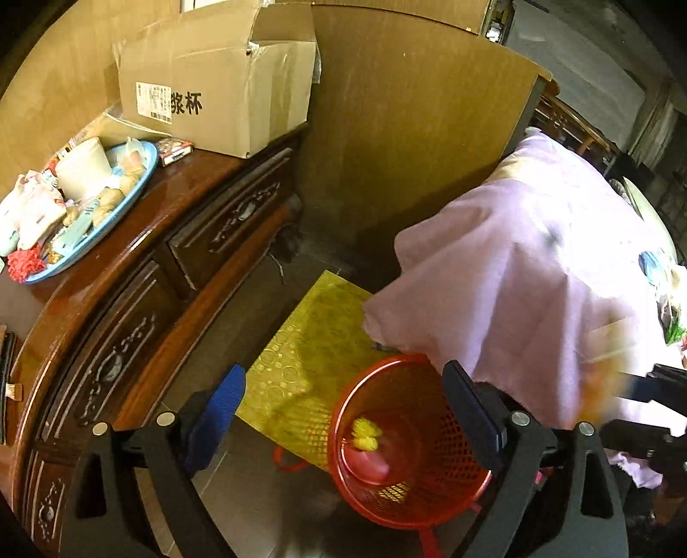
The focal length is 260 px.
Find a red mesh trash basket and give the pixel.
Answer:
(412, 442)

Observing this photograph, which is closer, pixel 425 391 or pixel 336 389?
pixel 425 391

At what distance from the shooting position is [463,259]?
235 mm

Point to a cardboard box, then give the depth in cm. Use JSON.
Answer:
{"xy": [223, 86], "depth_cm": 25.0}

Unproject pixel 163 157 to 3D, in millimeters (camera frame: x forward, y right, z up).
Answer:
(300, -282, 208)

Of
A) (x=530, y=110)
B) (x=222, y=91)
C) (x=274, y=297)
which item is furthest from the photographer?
(x=274, y=297)

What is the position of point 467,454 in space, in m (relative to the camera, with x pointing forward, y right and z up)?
(0.277, 0.165, -0.218)

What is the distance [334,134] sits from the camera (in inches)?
20.03

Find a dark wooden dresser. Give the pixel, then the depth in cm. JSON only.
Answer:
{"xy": [129, 275], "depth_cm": 25.0}

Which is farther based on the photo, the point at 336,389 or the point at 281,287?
the point at 281,287

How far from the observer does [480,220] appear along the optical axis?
0.756ft

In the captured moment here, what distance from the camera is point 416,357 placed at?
0.998 feet

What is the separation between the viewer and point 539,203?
217 mm

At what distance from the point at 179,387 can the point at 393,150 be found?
73.1 centimetres

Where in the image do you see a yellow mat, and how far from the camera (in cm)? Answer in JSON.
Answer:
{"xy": [309, 344], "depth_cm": 48.5}

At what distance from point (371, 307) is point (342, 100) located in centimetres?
42.2

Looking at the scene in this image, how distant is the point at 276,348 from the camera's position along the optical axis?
18.42 inches

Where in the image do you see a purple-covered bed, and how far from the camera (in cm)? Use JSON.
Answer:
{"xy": [537, 266], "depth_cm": 19.2}

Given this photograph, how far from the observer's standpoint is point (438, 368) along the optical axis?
0.27m

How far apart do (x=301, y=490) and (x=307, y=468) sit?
5.8 cm

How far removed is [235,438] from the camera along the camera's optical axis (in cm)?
49.3

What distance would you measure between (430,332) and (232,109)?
1.279 feet
